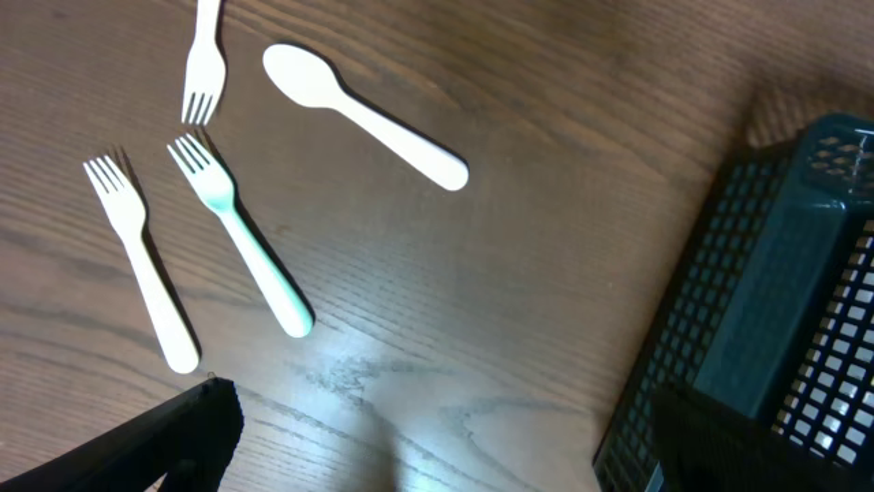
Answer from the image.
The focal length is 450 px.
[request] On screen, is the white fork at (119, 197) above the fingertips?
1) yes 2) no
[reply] 1
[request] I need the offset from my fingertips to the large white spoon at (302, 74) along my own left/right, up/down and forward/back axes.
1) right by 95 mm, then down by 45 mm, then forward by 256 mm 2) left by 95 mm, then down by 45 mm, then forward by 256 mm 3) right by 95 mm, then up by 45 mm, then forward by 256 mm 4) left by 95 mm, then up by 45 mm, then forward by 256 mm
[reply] 4
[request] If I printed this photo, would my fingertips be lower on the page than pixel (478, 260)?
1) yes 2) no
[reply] 1
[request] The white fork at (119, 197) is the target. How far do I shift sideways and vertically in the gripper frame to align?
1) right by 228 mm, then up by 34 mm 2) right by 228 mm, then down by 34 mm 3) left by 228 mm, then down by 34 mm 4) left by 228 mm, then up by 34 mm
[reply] 3
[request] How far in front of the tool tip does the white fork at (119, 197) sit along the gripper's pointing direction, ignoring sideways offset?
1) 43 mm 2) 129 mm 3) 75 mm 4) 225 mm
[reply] 4
